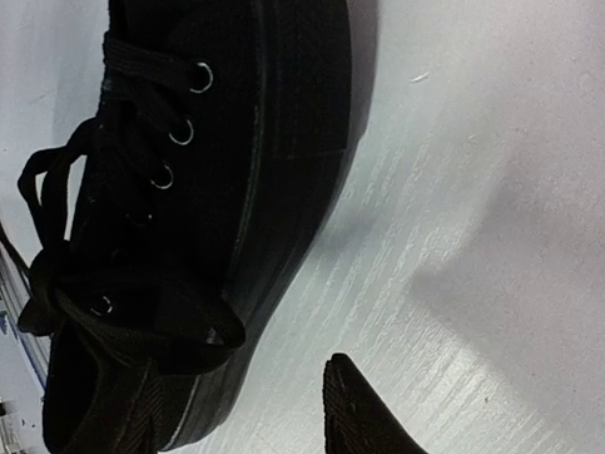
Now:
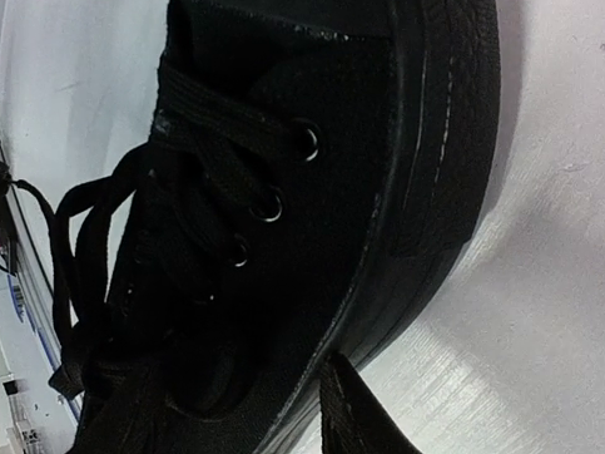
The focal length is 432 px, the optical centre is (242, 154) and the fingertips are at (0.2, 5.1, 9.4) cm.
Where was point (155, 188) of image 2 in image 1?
[103, 134]
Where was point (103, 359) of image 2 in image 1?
[65, 274]
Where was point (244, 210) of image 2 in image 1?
[166, 135]
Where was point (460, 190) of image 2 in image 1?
[321, 98]
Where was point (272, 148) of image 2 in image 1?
[180, 82]
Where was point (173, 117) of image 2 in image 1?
[114, 75]
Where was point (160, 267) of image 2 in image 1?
[106, 196]
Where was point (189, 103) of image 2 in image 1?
[124, 61]
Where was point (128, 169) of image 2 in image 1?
[83, 132]
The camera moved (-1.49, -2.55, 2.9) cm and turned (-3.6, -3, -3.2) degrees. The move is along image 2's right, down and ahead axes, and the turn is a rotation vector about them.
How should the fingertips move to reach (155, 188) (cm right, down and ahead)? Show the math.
Match in image 1: (103, 134)
Lens distortion: small
Without the rotation = (103, 134) rotated by (3.6, 3, 3.2) degrees = (129, 100)
Parallax in y = 100 - 188 = -88 px
Pixels from centre = 100 - 154 = -54 px
Depth = (focal length × move down - pixels from centre × move ahead) / parallax = (432 × (-2.55) - (-54) × 2.9) / (-88) = (-1101.6 - (-156.6)) / (-88) = -945 / (-88) = 10.7 cm
Right of the camera = (x - centre x) × depth / focal length = (155 - 242) × 10.7 / 432 = -2.2 cm
Down from the camera = (y - centre y) × depth / focal length = (188 - 154) × 10.7 / 432 = 0.8 cm
From the fingertips = (right, down, depth) - fingertips = (-2.2, 0.8, 10.7) - (0.2, 5.1, 9.4) = (-2.4, -4.3, 1.3) cm
Would the fingertips close on that exact spot? no
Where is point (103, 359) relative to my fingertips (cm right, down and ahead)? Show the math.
Match in image 1: (65, 274)
Lens distortion: too large to triangulate
Depth ≈ 10.6 cm
Right of the camera ≈ -3.8 cm
Down from the camera ≈ 5.6 cm
From the fingertips = (right, down, depth) - fingertips = (-3.8, 5.6, 10.6) - (0.2, 5.1, 9.4) = (-4.0, 0.5, 1.2) cm
Would the fingertips close on that exact spot? maybe
